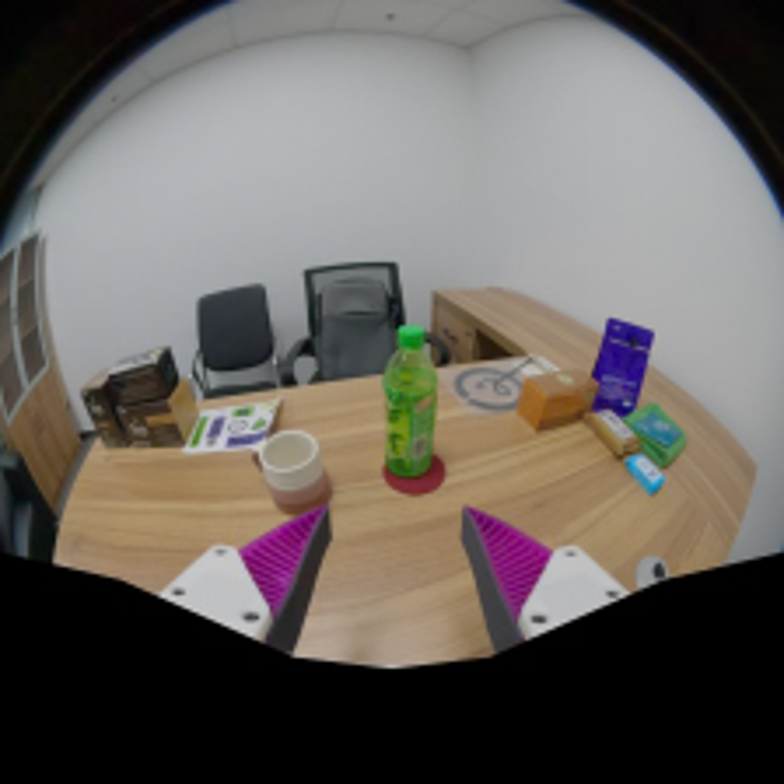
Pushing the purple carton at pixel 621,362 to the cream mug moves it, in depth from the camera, closer
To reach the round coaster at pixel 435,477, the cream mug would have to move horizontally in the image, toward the right.
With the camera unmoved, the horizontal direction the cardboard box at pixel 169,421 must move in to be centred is right.
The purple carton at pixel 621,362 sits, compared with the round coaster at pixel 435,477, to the right in the photo.
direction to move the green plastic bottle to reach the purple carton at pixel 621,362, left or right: right
